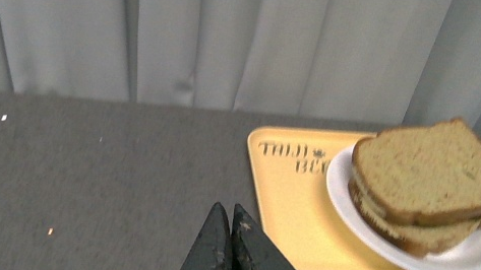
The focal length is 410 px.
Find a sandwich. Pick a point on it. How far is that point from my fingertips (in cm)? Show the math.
Where the fingertips would meet: at (221, 226), depth ≈ 10.2 cm
Sandwich: at (426, 185), depth ≈ 39.2 cm
Ahead = object depth − fingertip depth = 39.2 − 10.2 = 29.0 cm
Right of the fingertips ≈ 22.6 cm
Down from the fingertips ≈ 2.2 cm
Straight-line distance = √(ahead² + right² + down²) = √(29.0² + 22.6² + 2.2²) = 36.8 cm
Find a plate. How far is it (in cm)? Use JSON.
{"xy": [478, 264], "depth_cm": 38.2}
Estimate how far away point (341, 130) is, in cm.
58.8
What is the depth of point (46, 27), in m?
0.540
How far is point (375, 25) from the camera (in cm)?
51.9
